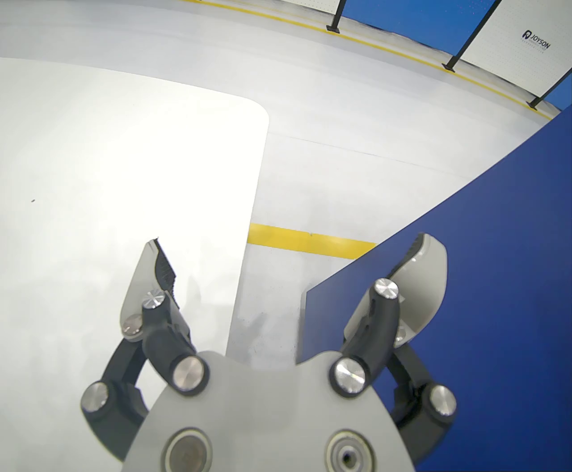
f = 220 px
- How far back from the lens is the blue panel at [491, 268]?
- 17.5 centimetres.
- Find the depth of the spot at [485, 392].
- 14.9 centimetres.
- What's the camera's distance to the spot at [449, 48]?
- 215.0 centimetres.
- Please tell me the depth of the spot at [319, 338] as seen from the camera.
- 55.8 centimetres.
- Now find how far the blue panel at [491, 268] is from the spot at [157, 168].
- 36.3 centimetres.
